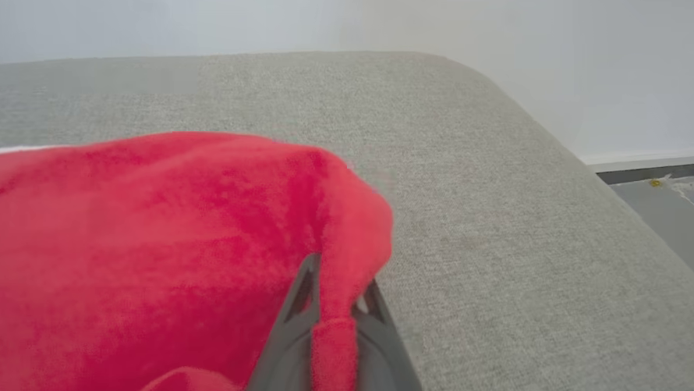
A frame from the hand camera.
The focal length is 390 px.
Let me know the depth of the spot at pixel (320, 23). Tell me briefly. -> The spot at pixel (320, 23) sits 479 mm from the camera.
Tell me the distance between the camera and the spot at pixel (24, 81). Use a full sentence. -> The depth at the spot at pixel (24, 81) is 273 mm.
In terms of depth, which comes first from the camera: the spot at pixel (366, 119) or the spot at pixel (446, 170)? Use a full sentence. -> The spot at pixel (366, 119) and the spot at pixel (446, 170) differ in depth, and the closer of them is the spot at pixel (446, 170).
